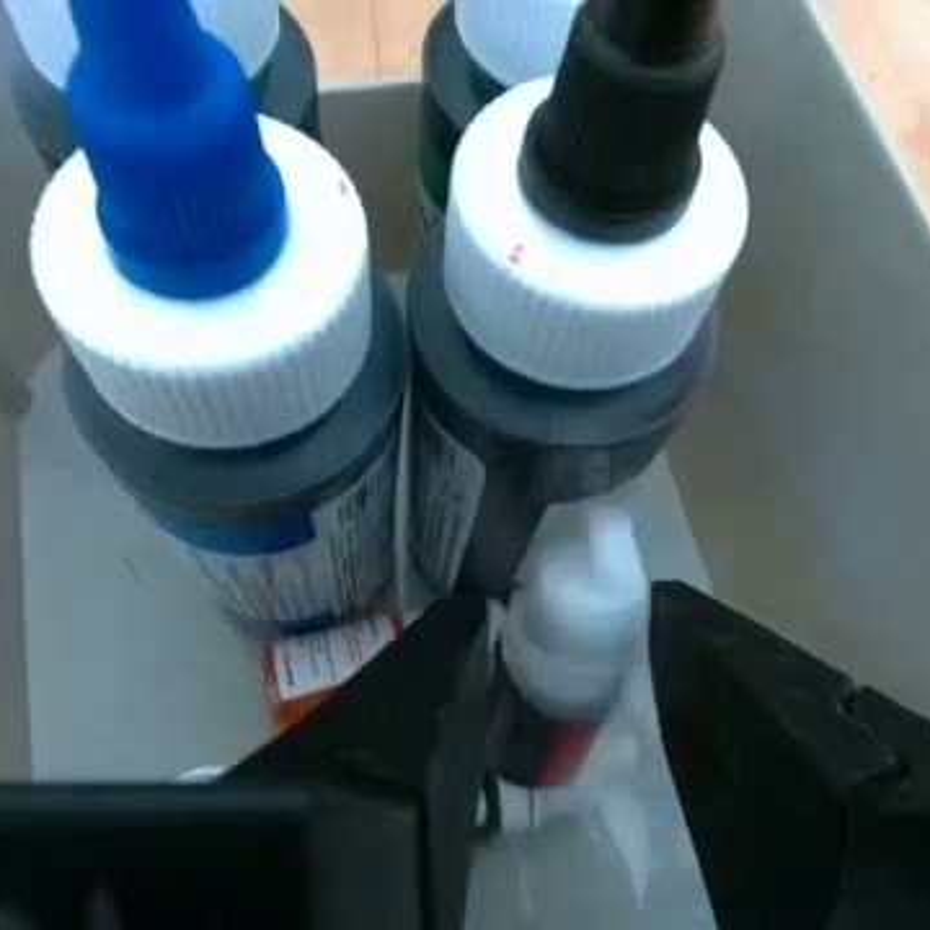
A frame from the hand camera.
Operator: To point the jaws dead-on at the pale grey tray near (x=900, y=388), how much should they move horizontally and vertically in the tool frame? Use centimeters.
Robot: right 4.5 cm / up 2.6 cm
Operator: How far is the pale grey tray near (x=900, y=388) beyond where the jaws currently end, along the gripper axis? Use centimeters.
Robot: 1.4 cm
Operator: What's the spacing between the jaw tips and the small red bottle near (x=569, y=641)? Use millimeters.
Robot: 5 mm
